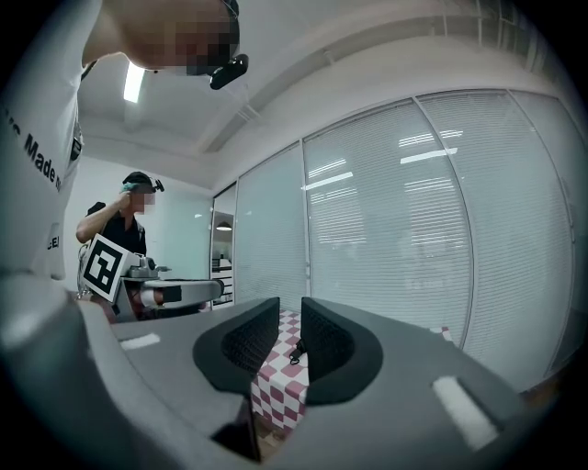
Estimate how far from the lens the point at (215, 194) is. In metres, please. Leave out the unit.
2.67

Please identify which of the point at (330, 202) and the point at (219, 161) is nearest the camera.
point at (330, 202)

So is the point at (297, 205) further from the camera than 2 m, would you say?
no

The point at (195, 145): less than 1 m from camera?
no

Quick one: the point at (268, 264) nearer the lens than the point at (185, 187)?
yes

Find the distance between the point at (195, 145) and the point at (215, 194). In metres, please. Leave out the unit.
1.40

